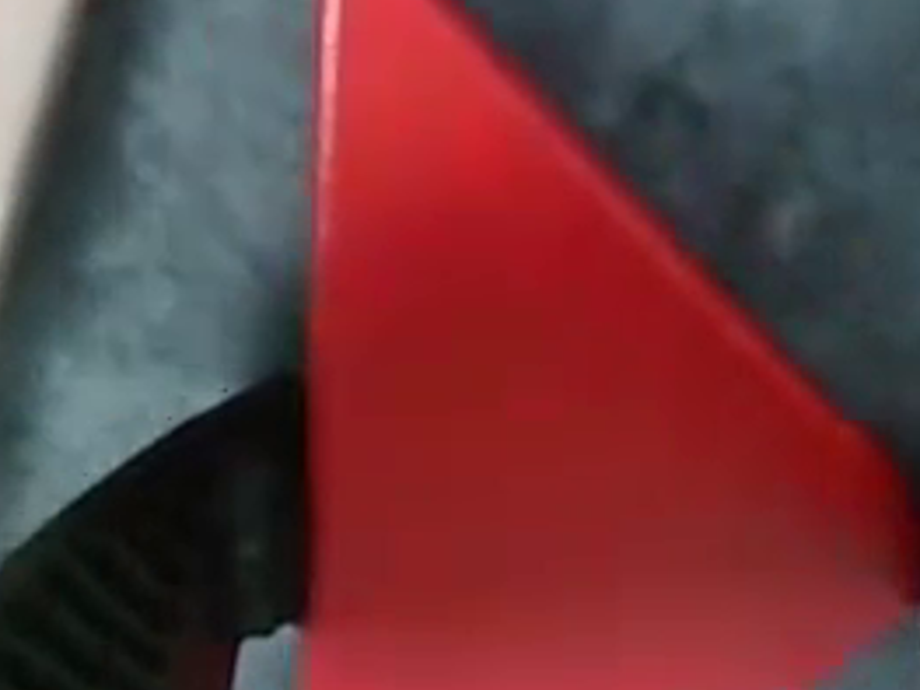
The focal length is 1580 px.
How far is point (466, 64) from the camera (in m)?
0.099
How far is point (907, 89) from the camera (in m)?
0.111
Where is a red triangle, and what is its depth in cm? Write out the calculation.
Position in the image: (603, 530)
Edge pixels: (314, 460), (898, 473)
Apparent span = √((898 - 314)² + (473 - 460)²) = 584 px
Physical span ≈ 4.3 cm
Depth = focal length × physical span / apparent span = 1580 × 4.3 / 584 = 11.6 cm
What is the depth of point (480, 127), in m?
0.101
